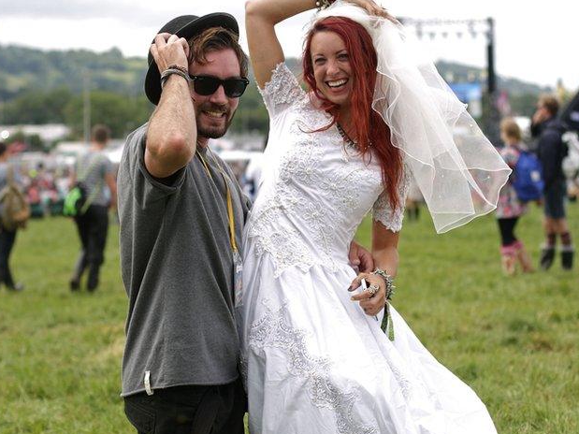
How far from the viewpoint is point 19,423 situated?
5.15 m

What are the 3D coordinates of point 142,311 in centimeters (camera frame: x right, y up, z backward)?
(-43, -28, -255)

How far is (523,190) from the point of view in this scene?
9.99 metres

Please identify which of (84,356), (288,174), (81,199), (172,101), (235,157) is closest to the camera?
(172,101)

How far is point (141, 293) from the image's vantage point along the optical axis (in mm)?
2538

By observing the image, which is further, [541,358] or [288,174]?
[541,358]

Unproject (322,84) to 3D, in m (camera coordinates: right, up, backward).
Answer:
(0.11, 0.45, -2.93)

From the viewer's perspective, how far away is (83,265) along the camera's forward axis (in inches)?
417

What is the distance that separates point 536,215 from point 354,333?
1805 centimetres

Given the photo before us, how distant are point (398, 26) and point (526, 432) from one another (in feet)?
7.50

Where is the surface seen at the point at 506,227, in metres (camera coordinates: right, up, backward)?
(2.55, -0.13, -9.94)

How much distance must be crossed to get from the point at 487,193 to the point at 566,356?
3046 mm

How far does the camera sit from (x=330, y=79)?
2899 millimetres

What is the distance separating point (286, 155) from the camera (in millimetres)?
2866

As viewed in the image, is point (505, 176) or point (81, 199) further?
point (81, 199)

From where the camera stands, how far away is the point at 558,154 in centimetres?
1000

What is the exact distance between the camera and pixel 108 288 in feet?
35.7

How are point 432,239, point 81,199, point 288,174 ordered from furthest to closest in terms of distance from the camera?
1. point 432,239
2. point 81,199
3. point 288,174

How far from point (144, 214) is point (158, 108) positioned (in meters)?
0.31

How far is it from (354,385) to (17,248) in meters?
16.9

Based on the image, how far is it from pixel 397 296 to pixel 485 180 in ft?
19.2

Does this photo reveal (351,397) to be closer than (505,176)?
Yes

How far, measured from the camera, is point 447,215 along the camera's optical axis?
3.06m
